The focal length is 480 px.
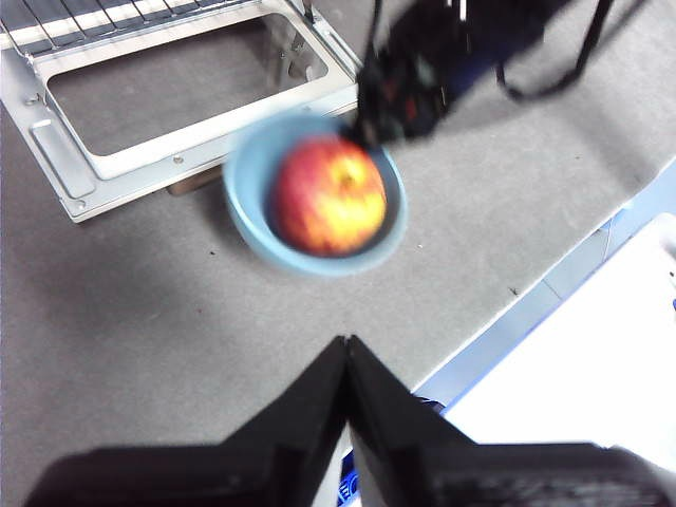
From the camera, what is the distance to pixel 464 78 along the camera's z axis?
0.289 meters

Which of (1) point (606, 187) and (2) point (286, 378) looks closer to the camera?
(2) point (286, 378)

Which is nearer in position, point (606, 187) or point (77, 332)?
point (77, 332)

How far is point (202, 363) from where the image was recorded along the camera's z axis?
1.152 feet

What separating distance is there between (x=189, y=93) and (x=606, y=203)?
447 millimetres

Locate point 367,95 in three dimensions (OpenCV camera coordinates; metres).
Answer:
(0.014, -0.107, 0.322)

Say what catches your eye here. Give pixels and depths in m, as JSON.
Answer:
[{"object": "bowl", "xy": [248, 211], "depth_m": 0.316}]

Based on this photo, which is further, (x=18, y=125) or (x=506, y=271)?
(x=506, y=271)

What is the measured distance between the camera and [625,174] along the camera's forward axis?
55.3 cm

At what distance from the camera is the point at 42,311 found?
1.114 feet

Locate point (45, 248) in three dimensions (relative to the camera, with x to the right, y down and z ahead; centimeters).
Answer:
(-22.3, -0.4, 35.8)

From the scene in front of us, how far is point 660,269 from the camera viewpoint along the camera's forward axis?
50.7cm

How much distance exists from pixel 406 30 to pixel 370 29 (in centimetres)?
27.1

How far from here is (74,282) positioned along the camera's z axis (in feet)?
1.159

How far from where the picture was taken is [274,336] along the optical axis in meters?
0.373

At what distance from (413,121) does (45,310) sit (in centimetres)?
28.7

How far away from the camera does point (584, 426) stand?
412 millimetres

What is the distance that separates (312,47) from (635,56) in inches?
18.80
